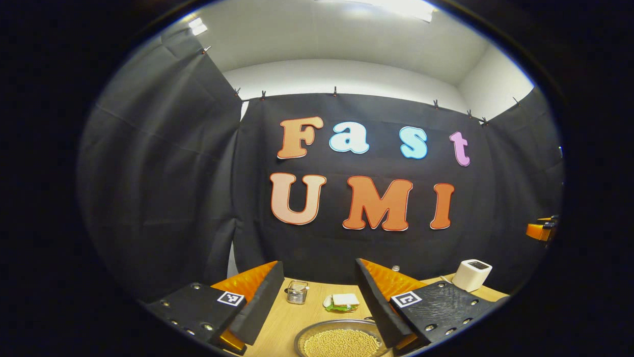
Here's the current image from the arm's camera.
Give the 3D distance separating the surface at (337,83) and the surface at (398,124). Report lengths in centimeters. 69.3 centimetres.
Give the 3D distance separating the surface at (310,166) and the surface at (199,162). Report lengths in centimeters. 61.6 centimetres.
Give the 3D distance separating the surface at (380,224) and the surface at (183,179). Report lengths in centimeters. 99.4 centimetres.
Given the surface at (398,124) and the surface at (380,224), return the one farther from the camera. The surface at (398,124).
How far does the surface at (183,179) lie from the point of view of this shot? Report lengths in centimeters. 56.6 centimetres.
Quick one: depth of the surface at (310,184)? Report lengths in centimeters. 87.2 centimetres.
